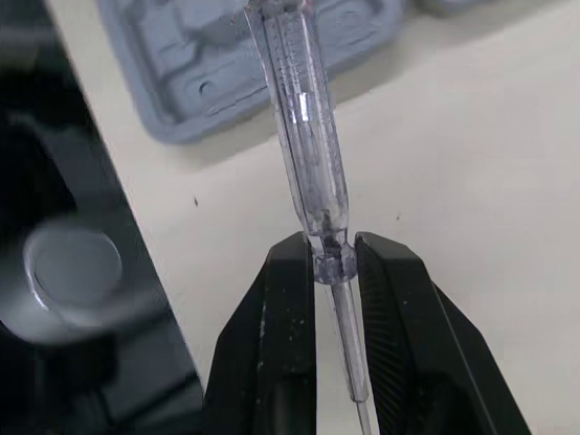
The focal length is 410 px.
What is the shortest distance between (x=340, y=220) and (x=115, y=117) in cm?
15.2

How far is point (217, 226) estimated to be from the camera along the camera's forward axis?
19.0 centimetres

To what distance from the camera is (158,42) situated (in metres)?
0.184

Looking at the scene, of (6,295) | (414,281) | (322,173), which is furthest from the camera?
(6,295)

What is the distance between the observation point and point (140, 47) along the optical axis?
18.2cm

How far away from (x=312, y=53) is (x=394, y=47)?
0.320 ft

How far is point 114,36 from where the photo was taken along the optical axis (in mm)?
181

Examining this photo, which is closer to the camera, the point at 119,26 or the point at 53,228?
the point at 119,26

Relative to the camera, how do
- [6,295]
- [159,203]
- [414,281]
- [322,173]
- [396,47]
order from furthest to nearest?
[6,295], [159,203], [396,47], [322,173], [414,281]

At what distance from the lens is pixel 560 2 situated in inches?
6.01

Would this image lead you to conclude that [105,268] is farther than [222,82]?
Yes

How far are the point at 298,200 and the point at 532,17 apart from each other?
0.134 m

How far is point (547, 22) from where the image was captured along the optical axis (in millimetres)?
154

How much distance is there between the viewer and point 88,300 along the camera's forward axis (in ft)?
0.962

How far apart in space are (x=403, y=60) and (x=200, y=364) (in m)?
0.164

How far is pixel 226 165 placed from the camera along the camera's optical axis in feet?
0.614

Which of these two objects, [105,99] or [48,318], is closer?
[105,99]

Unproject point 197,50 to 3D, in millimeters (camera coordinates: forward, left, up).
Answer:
(181, 41, 74)

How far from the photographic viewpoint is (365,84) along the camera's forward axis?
6.72 inches

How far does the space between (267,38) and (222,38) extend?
4.17 inches

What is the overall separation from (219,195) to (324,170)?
0.106 meters

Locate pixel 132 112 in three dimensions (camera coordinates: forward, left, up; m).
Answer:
(0.199, 0.076, 0.051)

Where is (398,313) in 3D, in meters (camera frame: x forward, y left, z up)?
(0.066, -0.017, -0.015)
